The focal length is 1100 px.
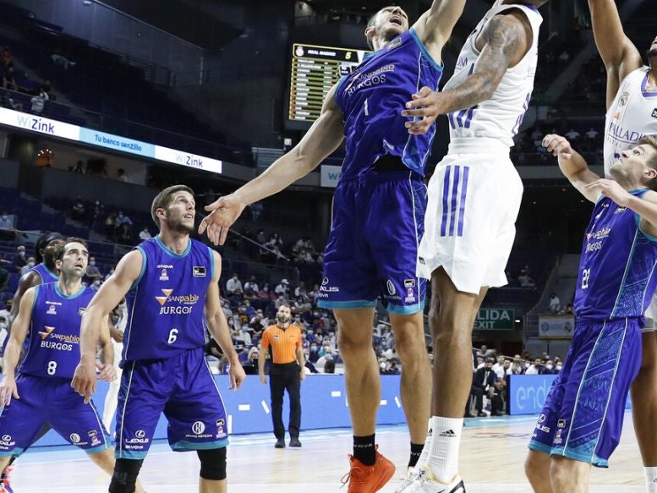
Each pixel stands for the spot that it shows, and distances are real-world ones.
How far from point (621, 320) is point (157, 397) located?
8.78ft

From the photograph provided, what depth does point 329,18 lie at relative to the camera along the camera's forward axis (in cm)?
3431

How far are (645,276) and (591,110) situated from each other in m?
34.3

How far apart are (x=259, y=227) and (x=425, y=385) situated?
1197 inches

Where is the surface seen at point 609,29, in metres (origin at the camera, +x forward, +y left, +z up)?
(5.18, -1.36, 1.06)

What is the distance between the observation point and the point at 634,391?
502cm

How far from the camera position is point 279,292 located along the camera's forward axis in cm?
3072

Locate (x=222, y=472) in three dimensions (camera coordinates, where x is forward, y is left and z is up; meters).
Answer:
(6.14, 0.56, -1.22)

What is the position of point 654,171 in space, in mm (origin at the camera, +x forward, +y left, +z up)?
(4508, -1374, 316)

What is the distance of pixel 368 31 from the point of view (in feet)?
17.0

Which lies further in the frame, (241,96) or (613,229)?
(241,96)

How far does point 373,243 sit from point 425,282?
0.48 metres

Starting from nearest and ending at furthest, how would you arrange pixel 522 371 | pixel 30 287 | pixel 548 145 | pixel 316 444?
1. pixel 548 145
2. pixel 30 287
3. pixel 316 444
4. pixel 522 371

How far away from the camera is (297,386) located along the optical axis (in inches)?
592

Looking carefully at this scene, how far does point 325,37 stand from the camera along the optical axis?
33.6 meters

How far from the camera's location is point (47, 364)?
7.72 metres

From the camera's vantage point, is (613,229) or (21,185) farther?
(21,185)

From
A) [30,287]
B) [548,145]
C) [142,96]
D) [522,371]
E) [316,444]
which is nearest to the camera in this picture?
[548,145]

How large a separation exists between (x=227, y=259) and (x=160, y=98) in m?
6.31

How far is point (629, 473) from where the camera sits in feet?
38.1

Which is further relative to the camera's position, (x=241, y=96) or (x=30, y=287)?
(x=241, y=96)

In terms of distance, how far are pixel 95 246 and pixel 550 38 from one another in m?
21.4

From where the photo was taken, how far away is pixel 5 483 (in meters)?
9.50
